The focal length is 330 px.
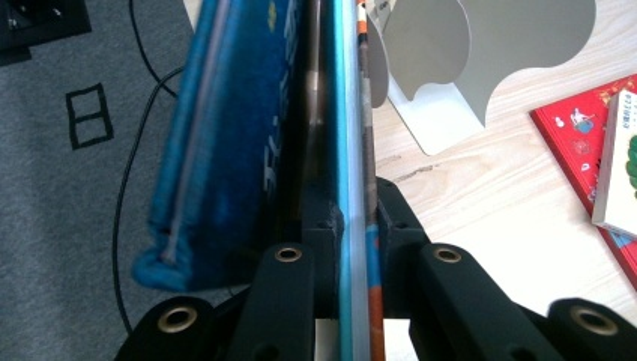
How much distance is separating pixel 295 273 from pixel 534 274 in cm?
37.4

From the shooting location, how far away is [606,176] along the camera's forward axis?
361 millimetres

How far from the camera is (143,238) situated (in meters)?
0.928

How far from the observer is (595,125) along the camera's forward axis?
0.389 m

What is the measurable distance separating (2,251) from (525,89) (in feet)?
4.165

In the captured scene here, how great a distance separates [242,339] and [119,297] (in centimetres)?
102.8

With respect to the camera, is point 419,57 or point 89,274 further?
point 89,274

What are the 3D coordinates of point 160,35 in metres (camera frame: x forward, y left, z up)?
(1.125, 0.551, 0.505)

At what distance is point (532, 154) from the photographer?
0.384 meters

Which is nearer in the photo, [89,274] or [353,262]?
[353,262]

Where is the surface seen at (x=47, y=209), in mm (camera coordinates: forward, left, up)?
(933, 783, -84)

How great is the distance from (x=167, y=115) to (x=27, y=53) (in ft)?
1.706

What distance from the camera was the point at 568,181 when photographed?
1.239ft

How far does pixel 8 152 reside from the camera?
97.2 cm

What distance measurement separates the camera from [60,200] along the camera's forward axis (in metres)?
0.943

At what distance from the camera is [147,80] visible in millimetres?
1072

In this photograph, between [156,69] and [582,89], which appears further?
[156,69]
